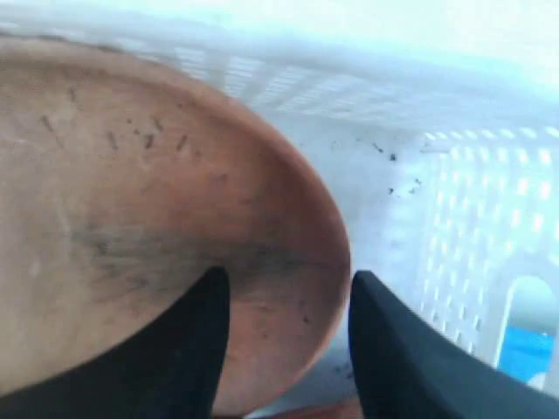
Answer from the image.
At what distance from the camera does pixel (353, 35) appear? No need to be exact. Say it as you would aloud. Answer: one hundred fifty-five millimetres
depth of pixel (362, 251) relative to pixel (138, 399), how much more
No need to be exact. Say it as you would aloud. Answer: one hundred fifteen millimetres
What depth would a depth sensor at the camera report for pixel (59, 396)? No need to be exact. Say it as you would aloud. Answer: fifty-seven millimetres
